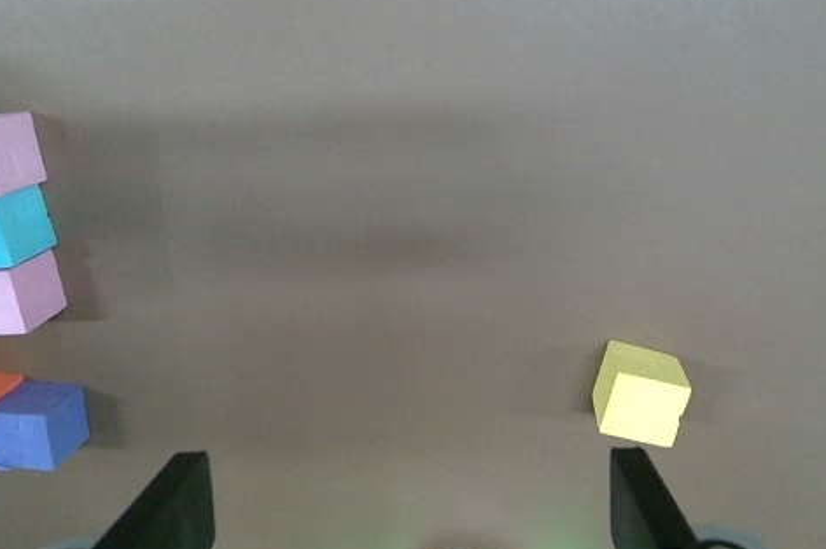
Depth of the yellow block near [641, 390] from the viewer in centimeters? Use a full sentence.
The distance between the lens and the yellow block near [641, 390] is 55.2 centimeters.
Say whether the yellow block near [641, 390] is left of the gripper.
no
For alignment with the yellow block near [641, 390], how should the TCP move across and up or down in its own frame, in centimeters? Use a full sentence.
To center the yellow block near [641, 390] on the tool axis, the gripper moves 16.5 centimeters right and 12.9 centimeters down.
